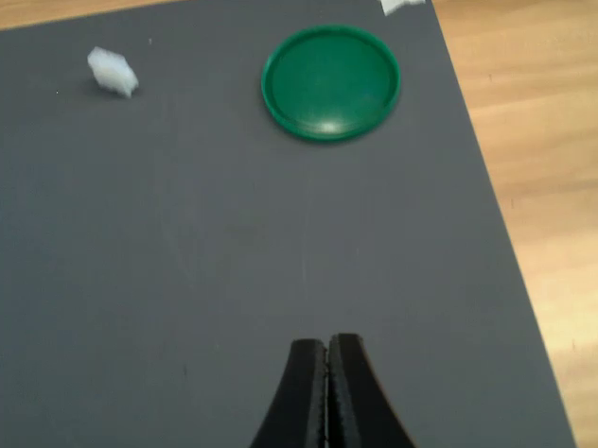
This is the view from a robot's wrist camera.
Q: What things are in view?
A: A green lid or dish, a small white object, a dark mat, a wooden surface, a white scrap at the top edge and dark gripper fingers
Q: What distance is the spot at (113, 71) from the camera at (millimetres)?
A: about 367 millimeters
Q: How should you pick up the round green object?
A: Grip it gently by its raised rim.
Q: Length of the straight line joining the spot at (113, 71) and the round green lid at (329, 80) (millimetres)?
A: about 138 millimeters
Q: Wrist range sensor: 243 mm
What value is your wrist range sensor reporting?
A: My wrist range sensor is reporting 243 mm.
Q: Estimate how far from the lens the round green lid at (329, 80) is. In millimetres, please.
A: about 373 millimeters
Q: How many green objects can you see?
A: Just one
